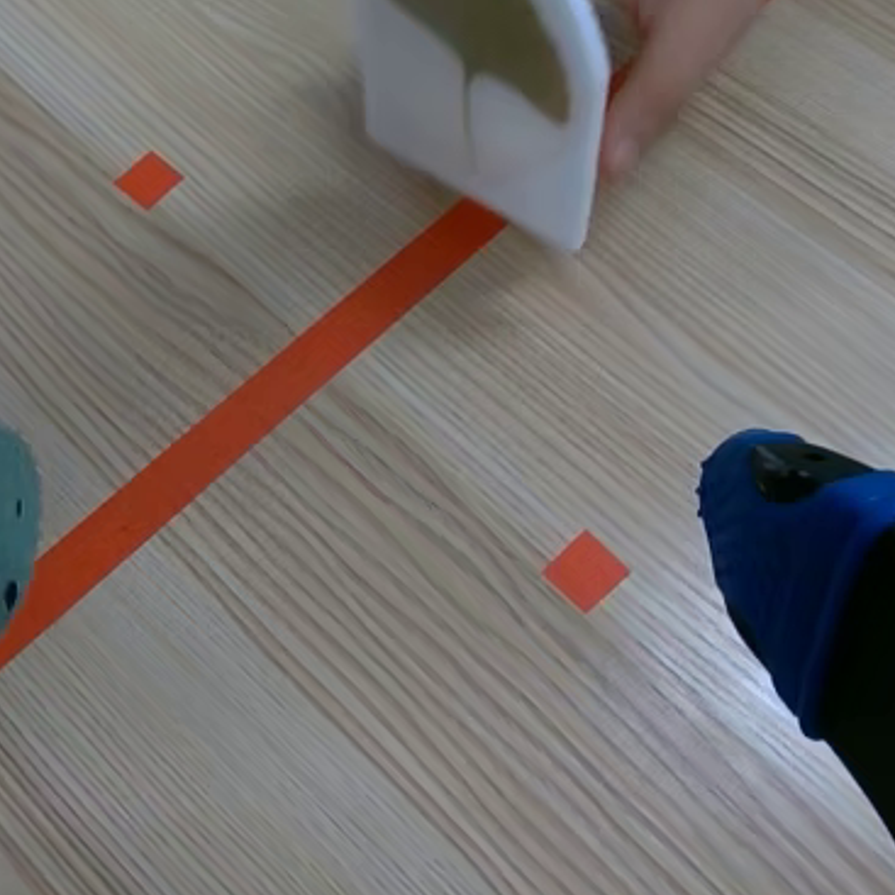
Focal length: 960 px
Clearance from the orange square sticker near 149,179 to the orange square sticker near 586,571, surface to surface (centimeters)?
19.8
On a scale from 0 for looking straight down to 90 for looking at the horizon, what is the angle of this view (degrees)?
23
